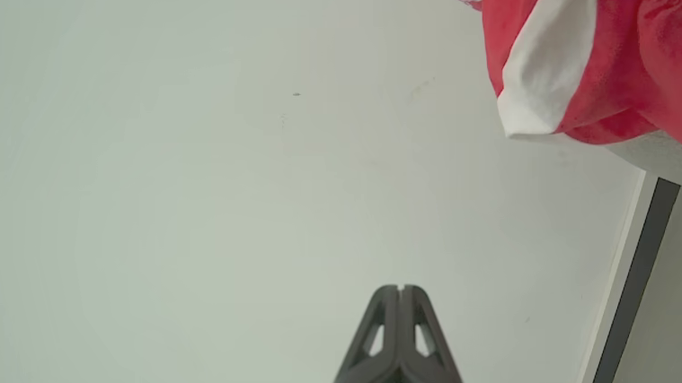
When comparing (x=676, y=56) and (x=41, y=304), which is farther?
(x=41, y=304)

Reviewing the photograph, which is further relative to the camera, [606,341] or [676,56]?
[606,341]

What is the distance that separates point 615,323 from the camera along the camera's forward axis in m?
0.675

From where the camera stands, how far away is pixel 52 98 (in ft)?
2.168

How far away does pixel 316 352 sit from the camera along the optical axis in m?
0.735

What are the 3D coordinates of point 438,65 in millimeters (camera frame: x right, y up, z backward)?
(131, 167, -615)

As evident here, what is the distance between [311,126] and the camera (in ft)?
2.123

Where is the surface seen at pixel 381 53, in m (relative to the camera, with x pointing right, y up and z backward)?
(0.054, 0.180, -0.618)

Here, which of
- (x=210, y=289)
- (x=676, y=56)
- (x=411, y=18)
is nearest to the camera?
(x=676, y=56)

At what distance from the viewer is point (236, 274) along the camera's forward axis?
710 mm

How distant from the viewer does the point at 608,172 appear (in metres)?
0.630

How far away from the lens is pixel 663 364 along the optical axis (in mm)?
600

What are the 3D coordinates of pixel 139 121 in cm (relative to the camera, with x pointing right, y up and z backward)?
(-27.2, 9.0, -66.1)

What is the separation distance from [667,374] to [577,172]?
0.357 meters

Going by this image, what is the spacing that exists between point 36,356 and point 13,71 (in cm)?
45.7

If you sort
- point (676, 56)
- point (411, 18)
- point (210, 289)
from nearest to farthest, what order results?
point (676, 56), point (411, 18), point (210, 289)

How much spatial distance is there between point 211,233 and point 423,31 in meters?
0.418

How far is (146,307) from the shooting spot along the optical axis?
73.3 cm

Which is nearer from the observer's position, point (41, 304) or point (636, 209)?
point (636, 209)

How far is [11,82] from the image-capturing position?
2.164ft

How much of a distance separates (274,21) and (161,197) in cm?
29.6

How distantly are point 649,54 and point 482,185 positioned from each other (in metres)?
0.495

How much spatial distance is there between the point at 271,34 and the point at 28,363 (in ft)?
2.240
